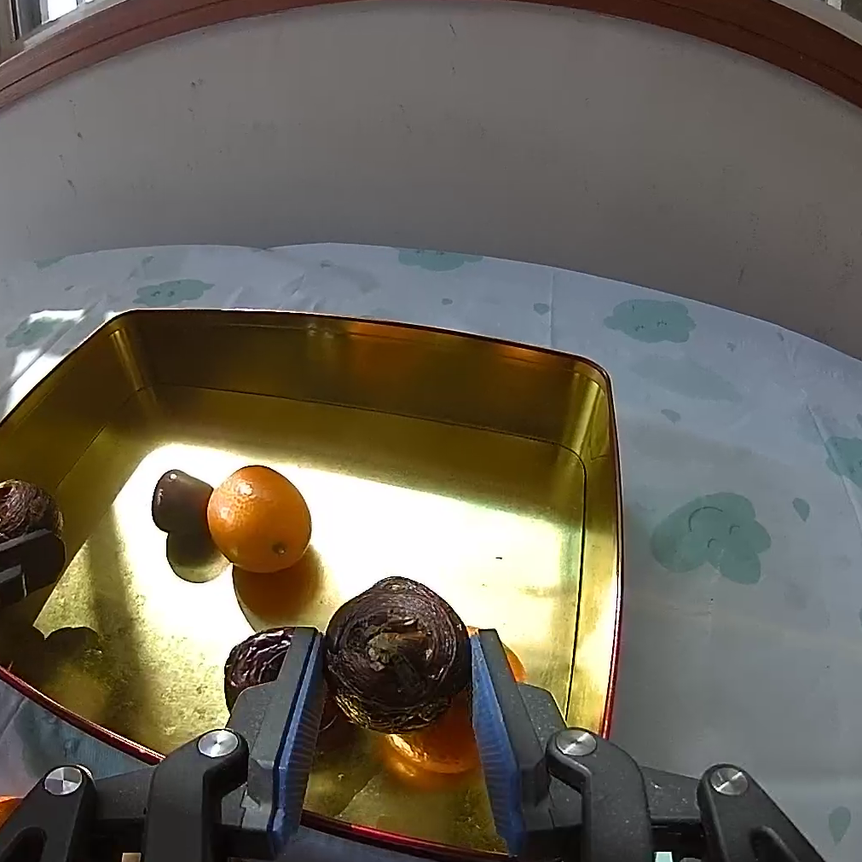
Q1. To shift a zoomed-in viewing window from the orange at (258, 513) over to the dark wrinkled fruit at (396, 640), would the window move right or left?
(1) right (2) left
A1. (1)

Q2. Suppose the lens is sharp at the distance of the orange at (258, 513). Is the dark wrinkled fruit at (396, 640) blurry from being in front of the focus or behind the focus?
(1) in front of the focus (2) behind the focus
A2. (1)

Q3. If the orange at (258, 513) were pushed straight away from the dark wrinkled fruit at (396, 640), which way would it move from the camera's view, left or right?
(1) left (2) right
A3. (1)

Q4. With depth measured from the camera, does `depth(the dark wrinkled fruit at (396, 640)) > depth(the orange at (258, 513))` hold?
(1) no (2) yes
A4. (1)

